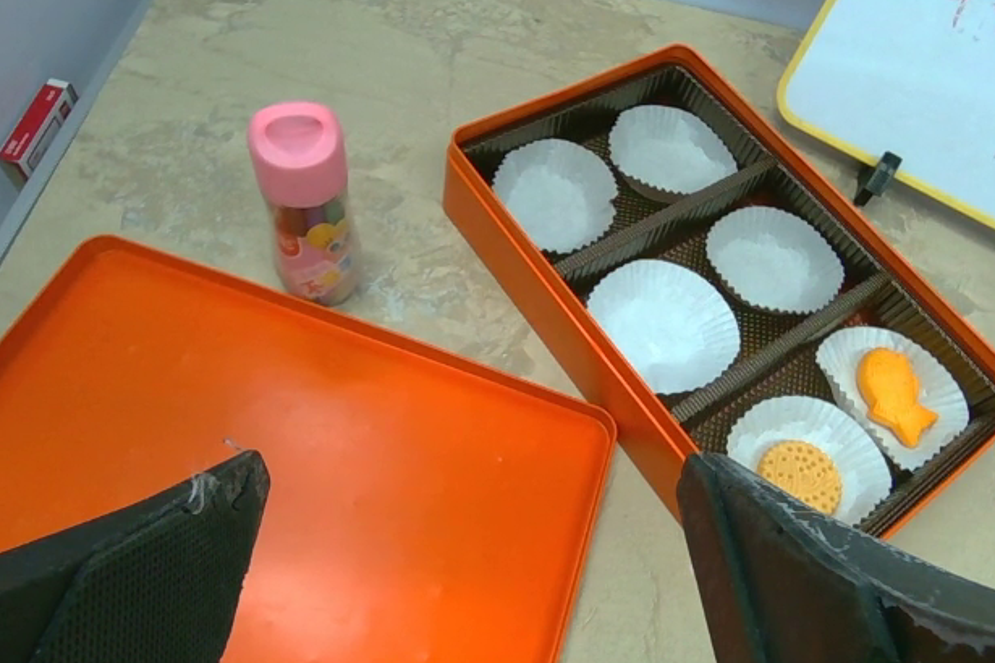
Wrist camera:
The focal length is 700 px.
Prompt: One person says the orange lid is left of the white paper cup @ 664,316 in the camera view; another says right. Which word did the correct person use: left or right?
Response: left

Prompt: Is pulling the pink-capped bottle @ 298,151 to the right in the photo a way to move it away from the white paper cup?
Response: no

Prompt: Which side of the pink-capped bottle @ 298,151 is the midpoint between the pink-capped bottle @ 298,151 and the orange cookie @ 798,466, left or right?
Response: right

